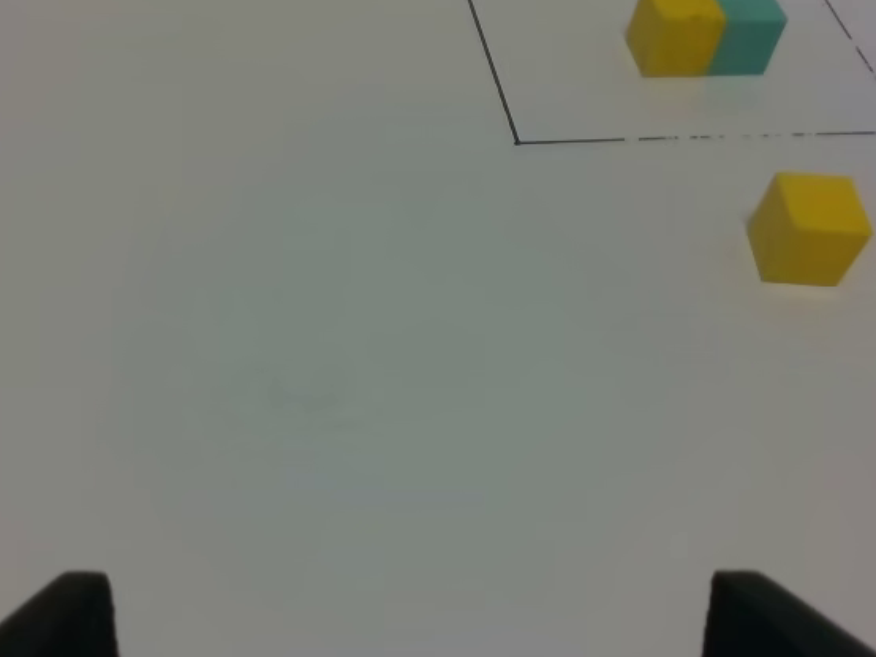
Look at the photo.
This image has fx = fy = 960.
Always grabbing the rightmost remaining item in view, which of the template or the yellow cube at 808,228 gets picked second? The template
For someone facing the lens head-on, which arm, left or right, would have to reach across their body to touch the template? Right
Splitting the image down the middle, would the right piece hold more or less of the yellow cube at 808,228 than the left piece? More
